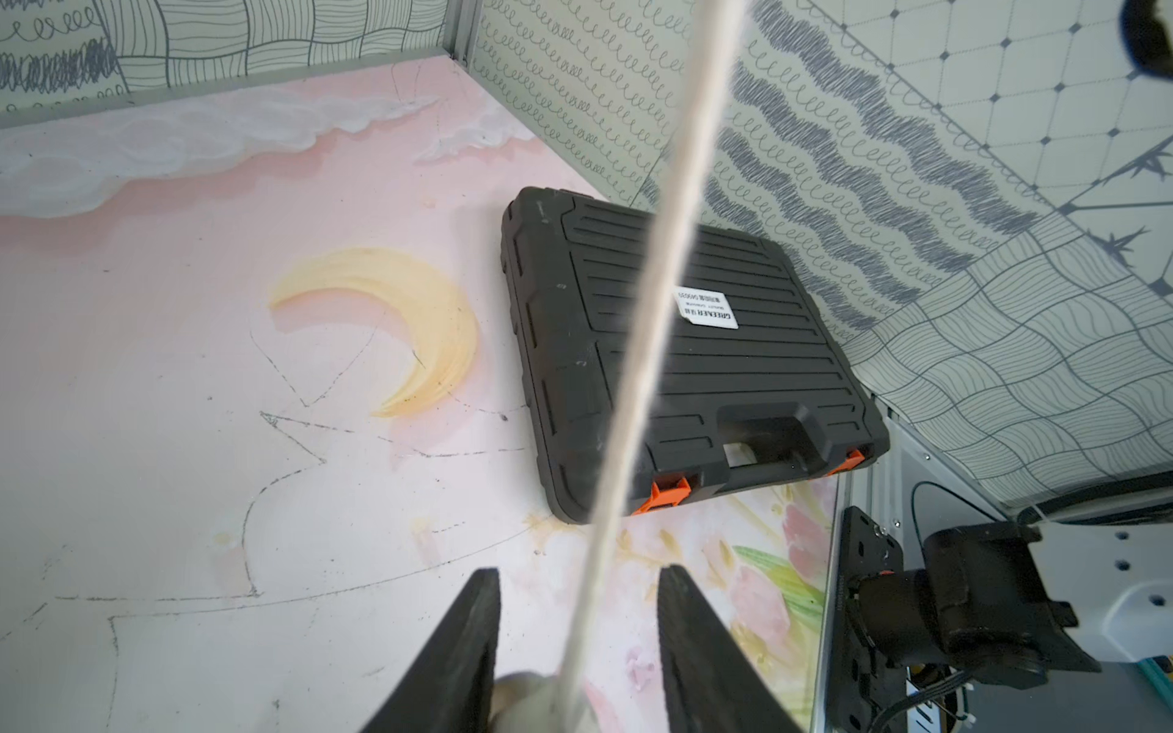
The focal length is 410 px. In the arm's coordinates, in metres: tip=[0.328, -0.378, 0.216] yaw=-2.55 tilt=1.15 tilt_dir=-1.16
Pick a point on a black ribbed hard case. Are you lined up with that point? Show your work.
Black ribbed hard case: at (686, 355)
Spot straight below the gripper: (455, 648)
Offset right in the picture ≈ 0.149 m
Offset up in the picture ≈ 0.194 m
Picture right, in the arm's axes = (cos(yaw), sin(yaw)) = (cos(-2.55), sin(-2.55)) = (-0.830, -0.558)
Picture up, in the arm's axes = (-sin(yaw), cos(yaw)) = (0.558, -0.830)
Move = offset right * picture right + offset up * picture up = 0.149 * (-0.830, -0.558) + 0.194 * (0.558, -0.830) = (-0.015, -0.244) m
Goal = tip + move = (0.328, -0.378) + (-0.015, -0.244) = (0.313, -0.622) m
Distance to move = sqrt((-0.015)^2 + (-0.244)^2) = 0.244 m
Lined up (within 0.02 m)? 0.244 >= 0.02, so no
